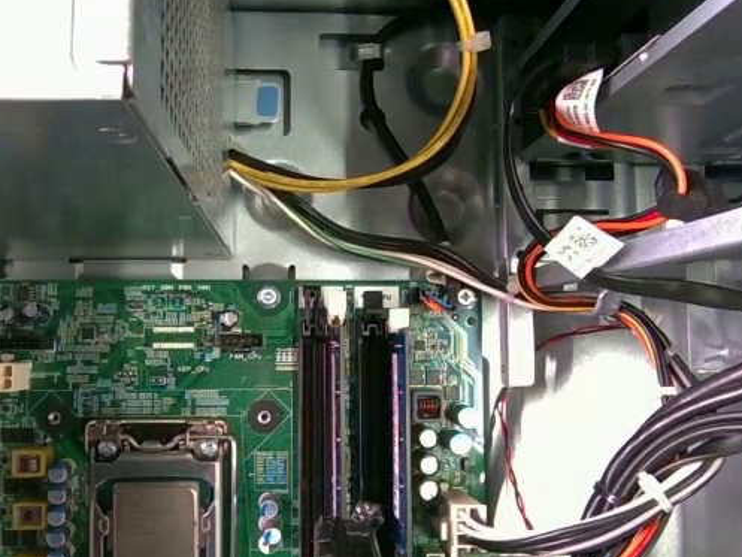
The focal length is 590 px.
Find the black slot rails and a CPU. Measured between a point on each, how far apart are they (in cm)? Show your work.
Black slot rails: pixel (375, 408), depth ≈ 20.6 cm
CPU: pixel (154, 529), depth ≈ 20.5 cm
Difference in the image plane ≈ 8.8 cm
Depth difference = 20.6 - 20.5 = 0.1 cm
Total distance = √(difference in the image plane² + depth difference²) = √(8.8² + 0.1²) = 8.8 cm
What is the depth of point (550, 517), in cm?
23.0
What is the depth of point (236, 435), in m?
0.214
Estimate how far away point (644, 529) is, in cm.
16.7
